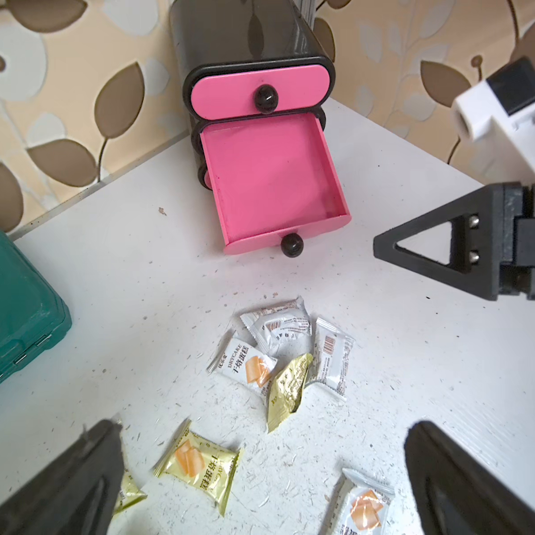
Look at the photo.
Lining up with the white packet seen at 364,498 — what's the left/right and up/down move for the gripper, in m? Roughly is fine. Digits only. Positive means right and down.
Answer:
[0.10, 0.23]
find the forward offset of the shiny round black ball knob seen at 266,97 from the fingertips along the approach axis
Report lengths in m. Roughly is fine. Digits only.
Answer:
0.36
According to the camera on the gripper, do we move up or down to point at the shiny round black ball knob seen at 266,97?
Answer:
up
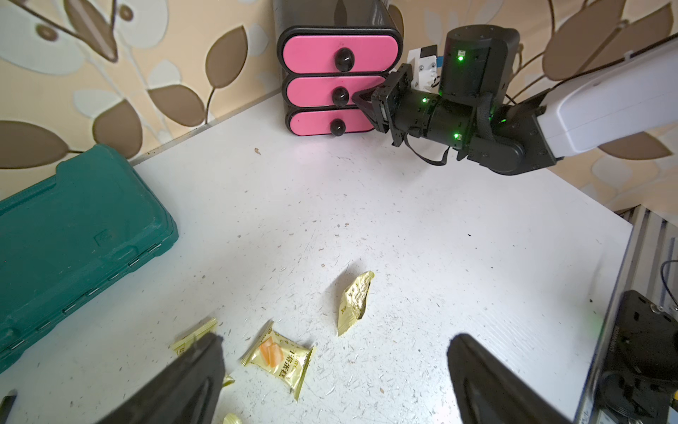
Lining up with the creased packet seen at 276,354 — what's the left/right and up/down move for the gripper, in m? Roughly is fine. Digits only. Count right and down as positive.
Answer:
[-0.07, 0.18]
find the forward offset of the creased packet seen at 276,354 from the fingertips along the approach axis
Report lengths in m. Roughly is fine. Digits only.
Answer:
0.12
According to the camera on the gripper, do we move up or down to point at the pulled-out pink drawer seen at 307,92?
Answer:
up
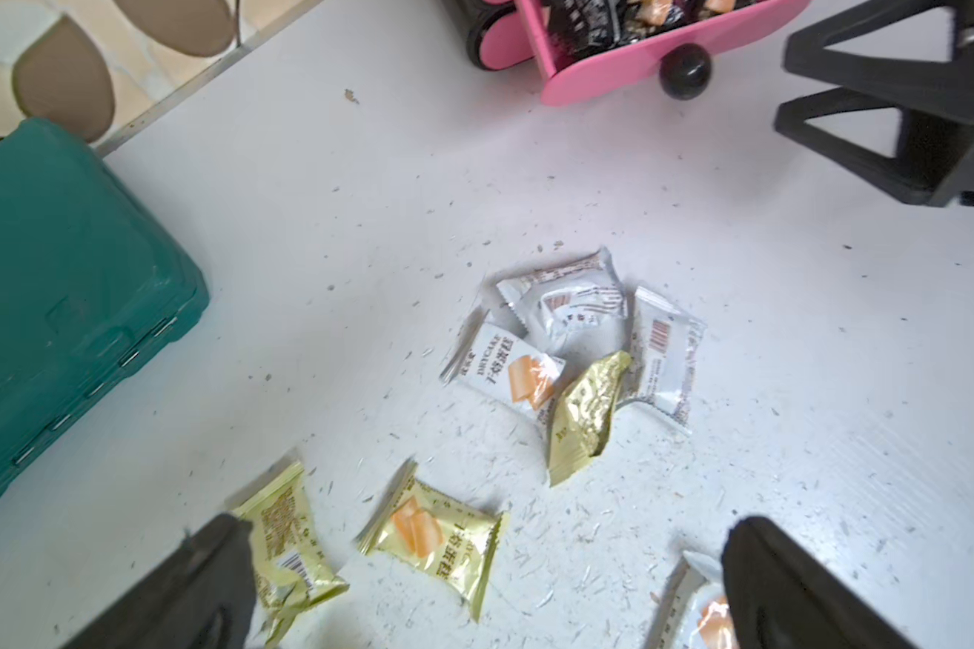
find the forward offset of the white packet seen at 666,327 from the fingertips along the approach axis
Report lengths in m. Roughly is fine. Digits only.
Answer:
0.21
